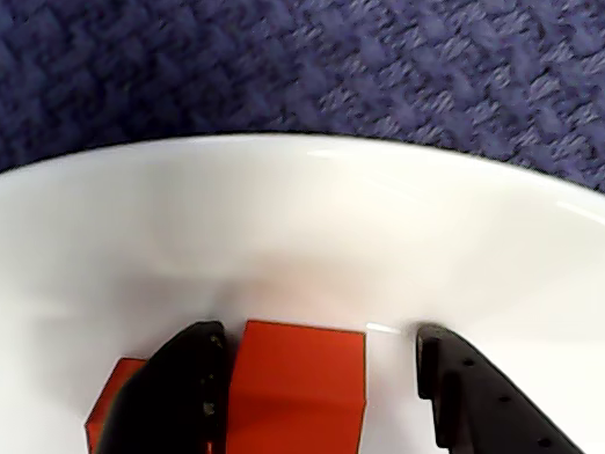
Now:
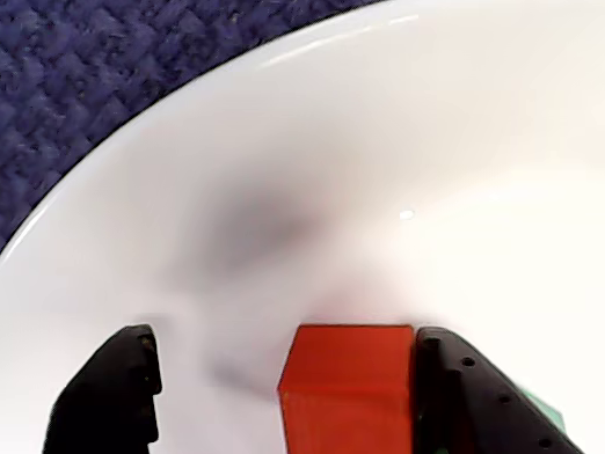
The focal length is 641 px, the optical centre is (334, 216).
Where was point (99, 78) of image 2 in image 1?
out of view
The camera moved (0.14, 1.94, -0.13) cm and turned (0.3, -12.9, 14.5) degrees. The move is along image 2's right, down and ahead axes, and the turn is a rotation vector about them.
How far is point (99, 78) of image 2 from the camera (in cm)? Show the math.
Same point in image 1: out of view, so can't triangulate
Estimated depth: about 10.7 cm
